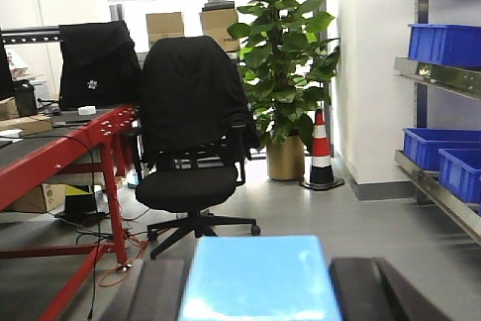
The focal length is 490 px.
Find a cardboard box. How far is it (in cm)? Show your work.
Location: (167, 24)
Endpoints: (148, 29), (182, 23)
Apparent size = sqrt((182 - 148)^2 + (29 - 23)^2) = 35 px
True size: about 22.1 cm
Distance from the camera = focal length * true size / apparent size = 490 * 22.1 / 35 = 309.4 cm
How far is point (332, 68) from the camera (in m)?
3.225
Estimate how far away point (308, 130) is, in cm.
315.8
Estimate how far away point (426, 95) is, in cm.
269.7
